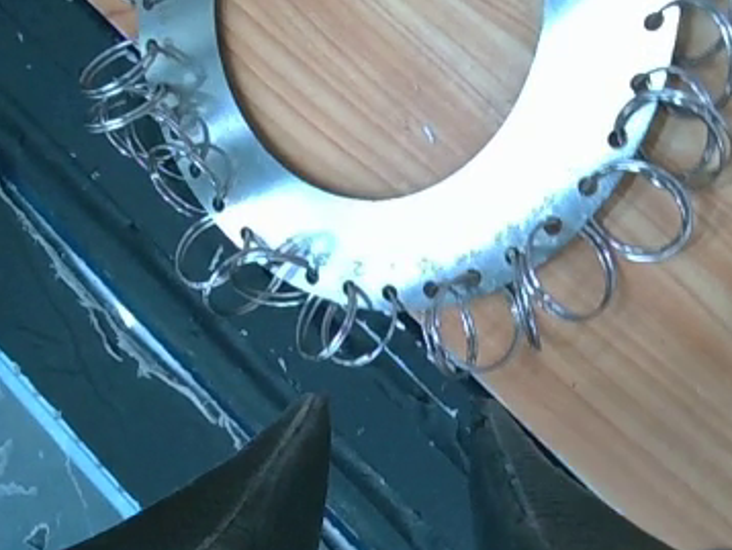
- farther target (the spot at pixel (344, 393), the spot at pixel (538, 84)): the spot at pixel (344, 393)
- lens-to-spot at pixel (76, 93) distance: 0.239 m
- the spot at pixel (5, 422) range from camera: 0.286 m
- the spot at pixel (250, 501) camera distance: 0.094 m
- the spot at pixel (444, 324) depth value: 0.194 m
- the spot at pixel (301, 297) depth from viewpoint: 0.215 m
